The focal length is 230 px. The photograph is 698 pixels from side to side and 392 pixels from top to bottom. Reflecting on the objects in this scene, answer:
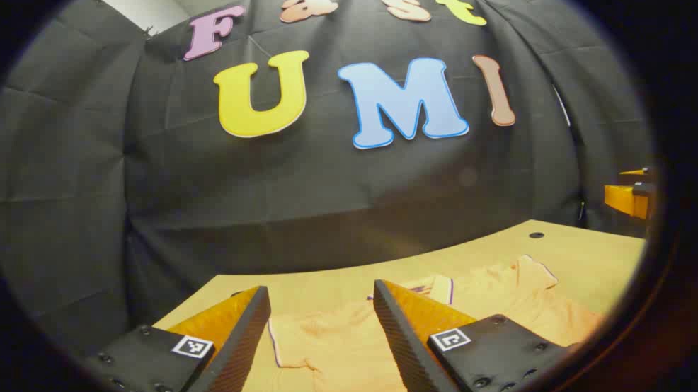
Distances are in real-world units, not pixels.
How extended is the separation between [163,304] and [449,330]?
1167 millimetres

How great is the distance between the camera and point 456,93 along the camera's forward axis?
710 millimetres

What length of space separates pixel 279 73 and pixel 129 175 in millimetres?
817

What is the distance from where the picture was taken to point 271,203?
0.70 meters

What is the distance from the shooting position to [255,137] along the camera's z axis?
70.3cm

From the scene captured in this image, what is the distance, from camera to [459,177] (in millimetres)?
728

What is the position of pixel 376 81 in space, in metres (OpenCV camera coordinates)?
(0.112, -0.462, 0.713)

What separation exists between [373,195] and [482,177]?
1.404 feet

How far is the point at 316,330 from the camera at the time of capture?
0.35m

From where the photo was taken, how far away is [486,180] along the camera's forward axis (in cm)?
73.6

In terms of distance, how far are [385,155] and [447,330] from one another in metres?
0.68

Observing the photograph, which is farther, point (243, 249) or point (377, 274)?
point (243, 249)

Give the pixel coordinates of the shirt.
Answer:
[352, 358]

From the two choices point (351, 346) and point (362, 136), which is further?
point (362, 136)

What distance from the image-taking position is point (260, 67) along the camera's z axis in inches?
27.62

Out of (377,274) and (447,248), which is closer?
(377,274)

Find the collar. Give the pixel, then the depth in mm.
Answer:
(434, 288), 439 mm

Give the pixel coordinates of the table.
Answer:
[580,247]

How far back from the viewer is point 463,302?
36.4 cm

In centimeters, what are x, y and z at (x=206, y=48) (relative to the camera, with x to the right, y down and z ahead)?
(-62.4, -77.4, 66.8)
